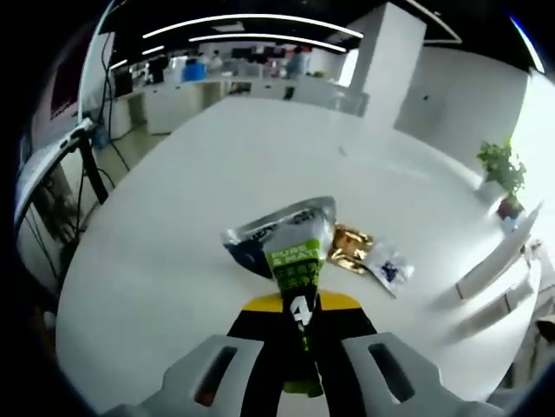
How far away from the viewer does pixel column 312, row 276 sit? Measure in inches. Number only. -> 4.1
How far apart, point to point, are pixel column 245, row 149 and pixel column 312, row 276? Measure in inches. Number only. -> 12.1
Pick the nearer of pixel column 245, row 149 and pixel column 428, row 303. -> pixel column 428, row 303
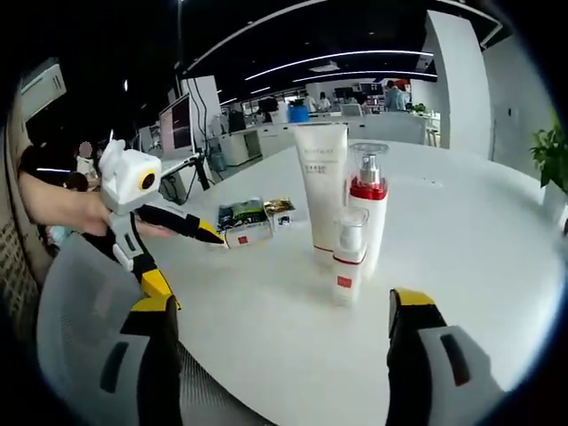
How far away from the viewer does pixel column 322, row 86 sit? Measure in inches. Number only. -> 172.7
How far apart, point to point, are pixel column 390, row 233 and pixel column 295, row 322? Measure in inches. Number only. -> 8.5
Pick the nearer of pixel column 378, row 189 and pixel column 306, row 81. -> pixel column 378, row 189
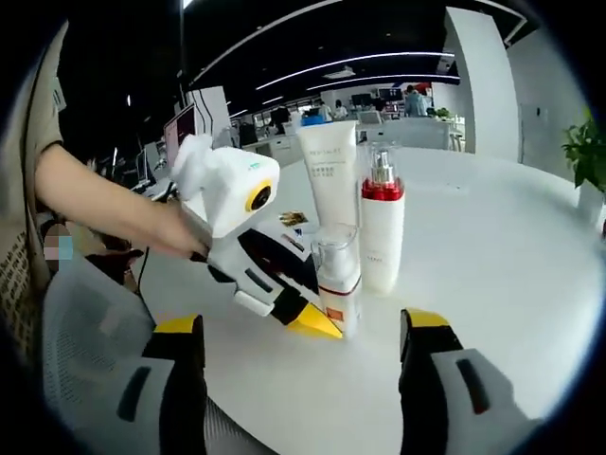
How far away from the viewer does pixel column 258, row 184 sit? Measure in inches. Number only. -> 5.2
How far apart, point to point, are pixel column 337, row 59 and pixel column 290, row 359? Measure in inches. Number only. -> 201.9
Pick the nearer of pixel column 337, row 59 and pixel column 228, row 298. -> pixel column 228, row 298
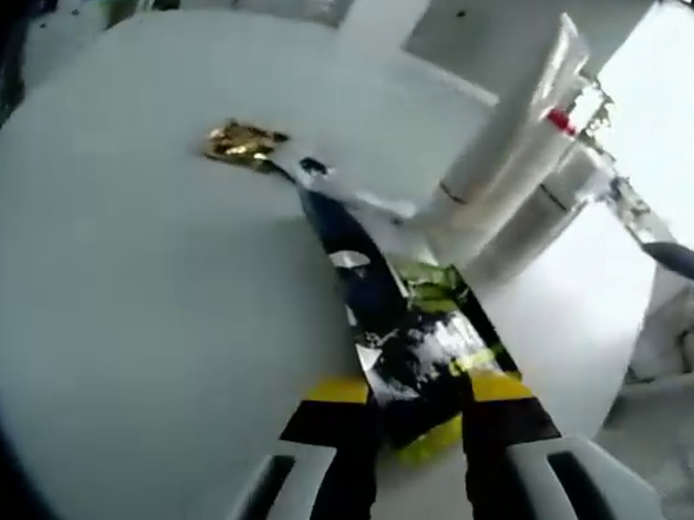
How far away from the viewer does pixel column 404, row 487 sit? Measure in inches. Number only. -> 3.8
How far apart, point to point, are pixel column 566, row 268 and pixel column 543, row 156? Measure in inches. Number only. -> 6.2
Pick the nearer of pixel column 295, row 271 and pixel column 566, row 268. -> pixel column 295, row 271
